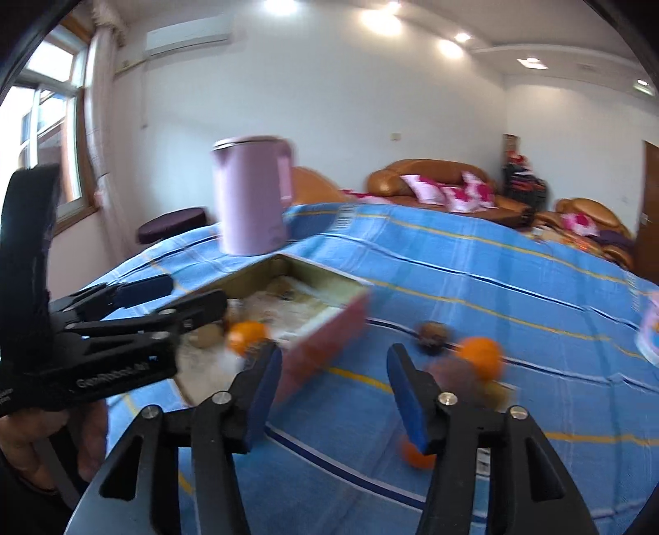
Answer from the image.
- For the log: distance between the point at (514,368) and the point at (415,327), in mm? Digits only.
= 117
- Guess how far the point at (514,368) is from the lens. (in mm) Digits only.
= 188
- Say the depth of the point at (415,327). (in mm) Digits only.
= 255
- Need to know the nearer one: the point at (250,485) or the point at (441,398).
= point at (441,398)
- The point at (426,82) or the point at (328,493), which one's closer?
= point at (328,493)
